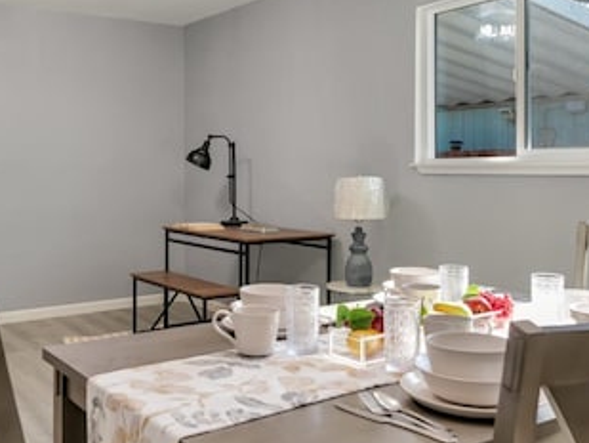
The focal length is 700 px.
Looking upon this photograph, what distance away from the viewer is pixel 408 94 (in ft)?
12.5

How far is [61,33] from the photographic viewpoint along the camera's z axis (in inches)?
205

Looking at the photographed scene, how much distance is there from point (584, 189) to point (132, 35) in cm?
383

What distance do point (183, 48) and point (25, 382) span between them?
3.19 m

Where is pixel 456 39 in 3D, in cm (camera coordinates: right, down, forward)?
(85, -96, 369)

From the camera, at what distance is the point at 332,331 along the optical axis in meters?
1.59

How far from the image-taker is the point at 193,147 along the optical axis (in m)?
5.81

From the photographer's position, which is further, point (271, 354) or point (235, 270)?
point (235, 270)

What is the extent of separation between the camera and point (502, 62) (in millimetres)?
3502

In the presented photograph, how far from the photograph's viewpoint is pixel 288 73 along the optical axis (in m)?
4.68

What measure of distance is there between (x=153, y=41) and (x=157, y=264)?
187 cm

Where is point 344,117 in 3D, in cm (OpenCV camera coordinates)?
(30, -64, 425)

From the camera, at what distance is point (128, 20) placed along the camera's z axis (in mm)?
5511

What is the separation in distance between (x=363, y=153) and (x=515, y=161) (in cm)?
101

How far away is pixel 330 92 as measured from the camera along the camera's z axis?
171 inches

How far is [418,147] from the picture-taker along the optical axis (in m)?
3.80

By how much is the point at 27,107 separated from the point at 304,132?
215cm

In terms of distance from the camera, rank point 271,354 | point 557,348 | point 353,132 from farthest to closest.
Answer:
point 353,132 > point 271,354 > point 557,348

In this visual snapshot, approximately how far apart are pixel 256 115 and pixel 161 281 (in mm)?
1374

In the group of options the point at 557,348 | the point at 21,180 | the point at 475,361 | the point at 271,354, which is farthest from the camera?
the point at 21,180

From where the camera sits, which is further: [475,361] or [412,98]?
[412,98]

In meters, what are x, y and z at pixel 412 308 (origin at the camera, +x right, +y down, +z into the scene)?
(0.24, 0.18, 1.48)

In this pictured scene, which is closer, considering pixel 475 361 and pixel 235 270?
pixel 475 361
